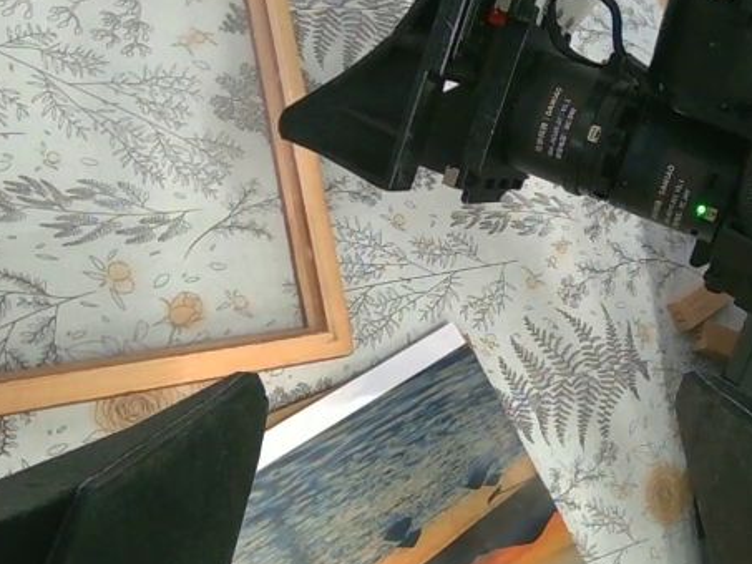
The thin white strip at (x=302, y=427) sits 27.3cm from the gripper's fingertips.
